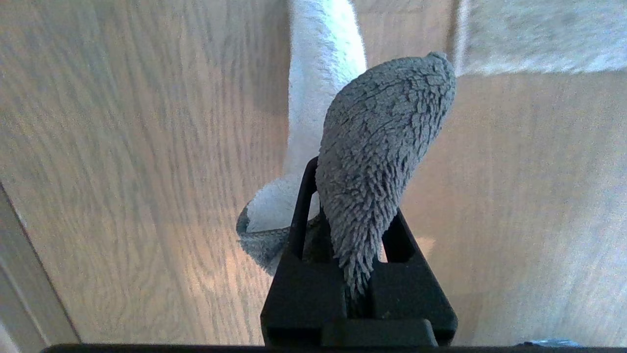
How far into the scene is the rug seen at <539, 38>, counting from the camera, in meters?
0.271 m
Which of the spot at pixel <206, 67> or the spot at pixel <93, 271> is the shorter distance from the camera?
The spot at pixel <206, 67>
I'd like the distance from the camera to the spot at pixel <70, 251>. [meters]
0.312 m
Straight-line distance, the spot at pixel <206, 67> to the rug seen at <539, 38>, in meters?
0.281 m
I need to know: is the spot at pixel <78, 29> over 0.12 m from the camera? Answer yes or no.
Yes
need distance the spot at pixel <70, 251> to the spot at pixel <476, 90>
[meters]
0.416 m
